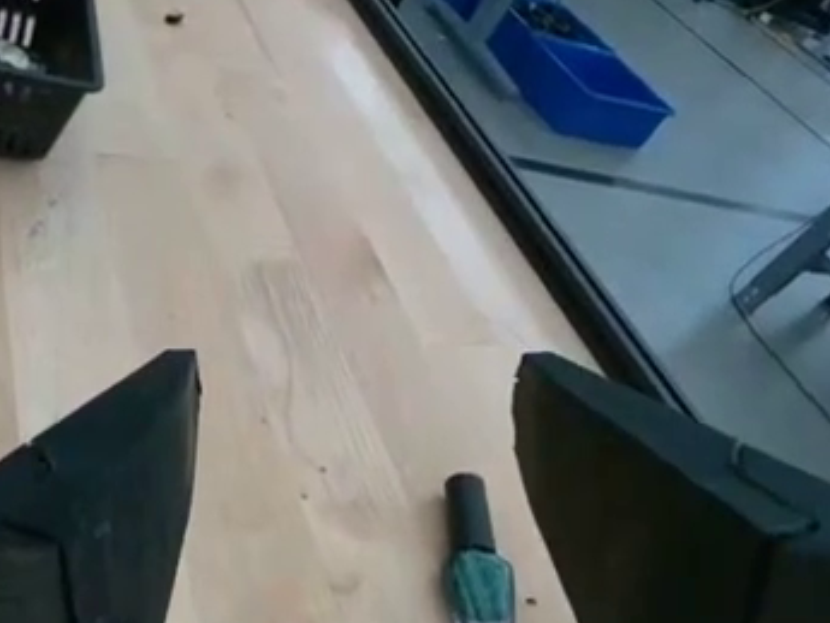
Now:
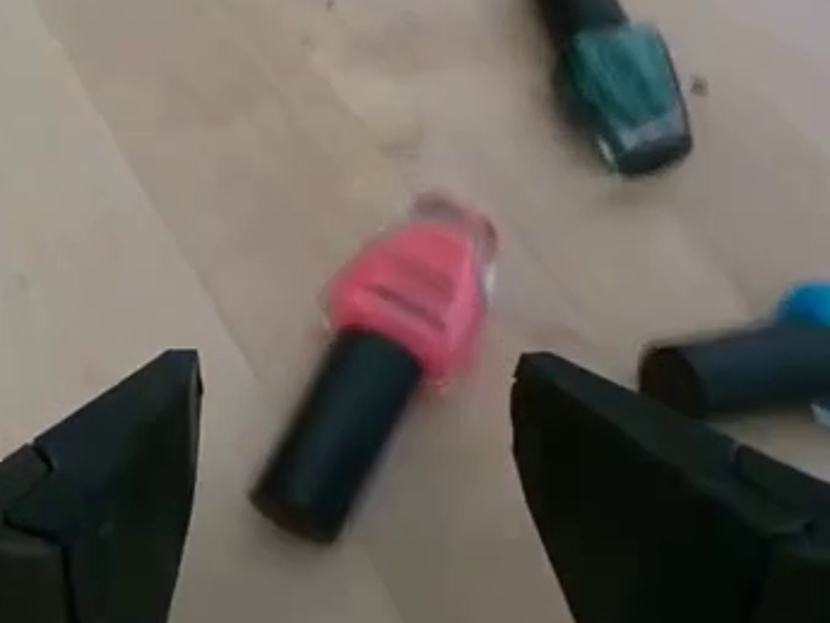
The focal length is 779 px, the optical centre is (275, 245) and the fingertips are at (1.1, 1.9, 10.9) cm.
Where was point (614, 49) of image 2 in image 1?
[482, 566]
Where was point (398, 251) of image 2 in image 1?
out of view
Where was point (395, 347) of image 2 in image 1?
out of view
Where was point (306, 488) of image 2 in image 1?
out of view
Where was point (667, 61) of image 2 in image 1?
[511, 584]
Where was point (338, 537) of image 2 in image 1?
out of view
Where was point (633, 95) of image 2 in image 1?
[487, 600]
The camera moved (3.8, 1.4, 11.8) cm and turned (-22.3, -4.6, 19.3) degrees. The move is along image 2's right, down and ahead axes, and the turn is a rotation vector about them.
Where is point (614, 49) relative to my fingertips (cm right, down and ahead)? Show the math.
In image 1: (482, 566)
Lens distortion: small
Corrected for the turn = (482, 566) rotated by (22.3, 4.6, -19.3) degrees = (578, 164)
Shift in y = 164 - 49 = 115 px
Pixels from centre = 164 - 245 = -81 px
Depth = (focal length · move down - pixels from centre · move ahead) / shift = (779 · 1.4 - (-81) · 11.8) / 115 = (1090.6 - (-955.8)) / 115 = 2046.4 / 115 = 17.8 cm
Right of the camera = (x - centre x) · depth / focal length = (614 - 275) · 17.8 / 779 = 7.7 cm
Down from the camera = (y - centre y) · depth / focal length = (49 - 245) · 17.8 / 779 = -4.5 cm
Offset = (right, down, depth) - fingertips = (7.7, -4.5, 17.8) - (1.1, 1.9, 10.9) = (6.6, -6.4, 6.9) cm
If I closed now, would that point be between the fingertips? no
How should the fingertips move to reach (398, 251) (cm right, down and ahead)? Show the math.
In image 1: out of view, so can't triangulate
Depth ≈ 13.9 cm
Right of the camera = (x - centre x) · depth / focal length = (398 - 275) · 13.9 / 779 = 2.2 cm
Down from the camera = (y - centre y) · depth / focal length = (251 - 245) · 13.9 / 779 = 0.1 cm
Offset = (right, down, depth) - fingertips = (2.2, 0.1, 13.9) - (1.1, 1.9, 10.9) = (1.1, -1.8, 3.0) cm
If I closed now, would that point be between the fingertips? no
